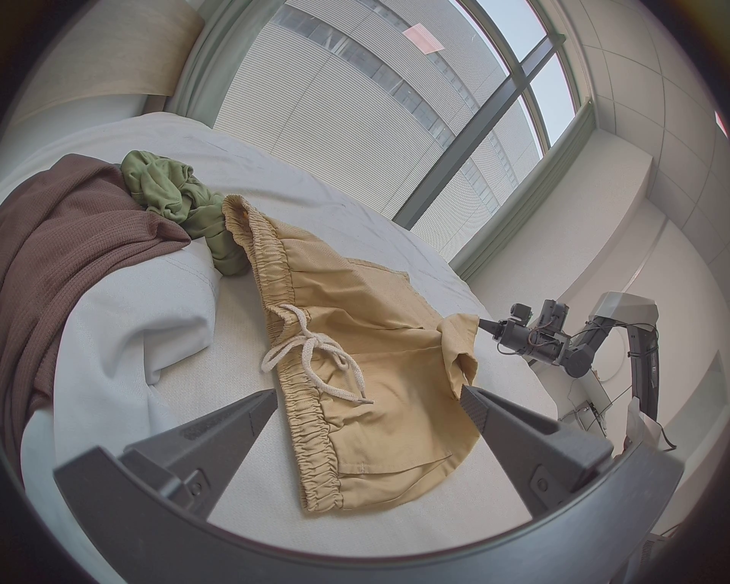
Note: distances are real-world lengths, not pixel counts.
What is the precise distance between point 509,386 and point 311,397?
1.867 feet

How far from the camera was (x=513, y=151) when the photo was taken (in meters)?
1.20

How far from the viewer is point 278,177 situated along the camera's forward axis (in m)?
0.55

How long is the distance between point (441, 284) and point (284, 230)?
2.263 ft

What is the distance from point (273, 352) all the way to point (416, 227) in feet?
4.96

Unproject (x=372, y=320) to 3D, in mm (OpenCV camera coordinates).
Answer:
(9, 32, 228)

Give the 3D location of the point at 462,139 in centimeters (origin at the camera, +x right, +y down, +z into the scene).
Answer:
(69.4, -108.8, 109.6)

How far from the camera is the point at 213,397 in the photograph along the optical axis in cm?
11.4

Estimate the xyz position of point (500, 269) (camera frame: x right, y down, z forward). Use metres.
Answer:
(1.387, -0.232, 1.771)

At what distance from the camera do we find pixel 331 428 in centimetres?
13.8

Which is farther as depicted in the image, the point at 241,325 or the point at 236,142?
the point at 236,142

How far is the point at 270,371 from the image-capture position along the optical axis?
160 mm

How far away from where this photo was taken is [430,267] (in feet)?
2.82

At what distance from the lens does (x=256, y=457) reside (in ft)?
0.34

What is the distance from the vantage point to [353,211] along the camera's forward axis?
77.7cm

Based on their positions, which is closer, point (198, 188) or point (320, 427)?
point (320, 427)

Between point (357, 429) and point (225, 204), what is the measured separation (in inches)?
10.14

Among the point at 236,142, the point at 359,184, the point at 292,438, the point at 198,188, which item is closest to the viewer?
the point at 292,438

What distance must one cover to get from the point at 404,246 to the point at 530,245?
5.444 ft

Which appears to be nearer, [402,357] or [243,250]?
[243,250]

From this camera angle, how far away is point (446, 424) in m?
0.22

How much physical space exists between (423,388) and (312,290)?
0.653 ft

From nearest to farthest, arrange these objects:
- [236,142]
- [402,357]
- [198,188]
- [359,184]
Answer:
[198,188] < [402,357] < [236,142] < [359,184]
